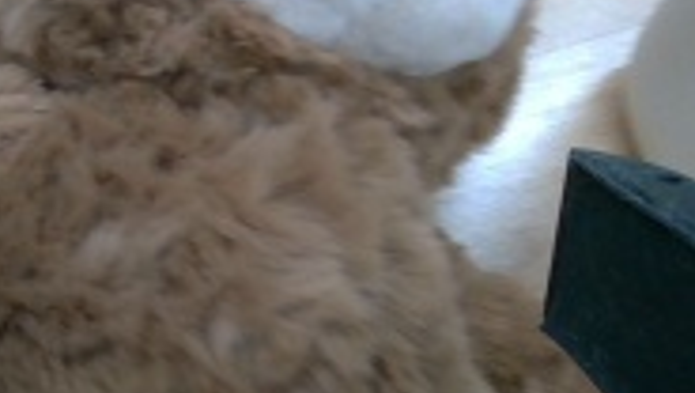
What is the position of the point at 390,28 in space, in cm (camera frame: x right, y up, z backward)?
(0.6, 2.6, -13.2)

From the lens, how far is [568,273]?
10.5cm

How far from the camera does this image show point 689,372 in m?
0.086

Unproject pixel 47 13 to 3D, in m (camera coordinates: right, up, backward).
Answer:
(-0.048, 0.029, -0.124)

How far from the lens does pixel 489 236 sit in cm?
21.1

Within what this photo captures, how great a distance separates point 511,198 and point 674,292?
0.424ft

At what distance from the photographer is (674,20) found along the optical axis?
0.611ft

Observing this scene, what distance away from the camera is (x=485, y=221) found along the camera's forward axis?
0.697 ft

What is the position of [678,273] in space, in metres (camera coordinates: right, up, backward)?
(0.030, -0.007, -0.086)

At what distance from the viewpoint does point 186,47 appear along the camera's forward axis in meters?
0.127

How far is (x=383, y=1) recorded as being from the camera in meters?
0.128

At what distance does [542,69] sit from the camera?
22.9 centimetres

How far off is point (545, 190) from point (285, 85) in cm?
10.5

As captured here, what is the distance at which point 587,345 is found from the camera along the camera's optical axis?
102 mm
